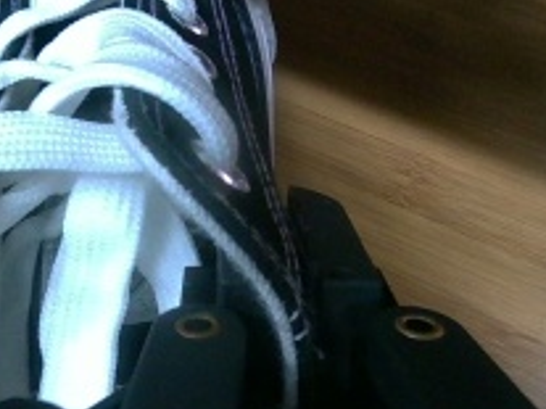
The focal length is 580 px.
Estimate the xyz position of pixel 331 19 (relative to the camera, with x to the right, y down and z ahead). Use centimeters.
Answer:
(2.0, -6.6, 20.7)

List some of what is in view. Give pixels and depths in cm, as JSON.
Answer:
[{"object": "sneaker", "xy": [96, 159], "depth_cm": 8.5}]

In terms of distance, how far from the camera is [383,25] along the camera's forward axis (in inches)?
8.13

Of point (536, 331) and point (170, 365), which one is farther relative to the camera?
point (536, 331)

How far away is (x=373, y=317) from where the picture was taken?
0.078 m

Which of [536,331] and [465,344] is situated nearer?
[465,344]

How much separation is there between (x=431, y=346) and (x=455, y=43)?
15.6 centimetres

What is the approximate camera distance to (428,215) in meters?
0.171

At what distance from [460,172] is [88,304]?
126 mm

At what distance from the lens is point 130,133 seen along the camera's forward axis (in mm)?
83

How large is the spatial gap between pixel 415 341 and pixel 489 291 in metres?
0.097

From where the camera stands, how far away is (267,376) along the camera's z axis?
0.262 ft

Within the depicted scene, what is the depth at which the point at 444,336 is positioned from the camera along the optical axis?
74 mm

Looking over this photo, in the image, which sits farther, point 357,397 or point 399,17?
point 399,17

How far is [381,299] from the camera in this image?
0.082m

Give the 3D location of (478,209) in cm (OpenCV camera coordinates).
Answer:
(5.9, 0.2, 17.2)

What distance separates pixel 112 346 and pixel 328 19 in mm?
154

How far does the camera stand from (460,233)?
0.169 meters
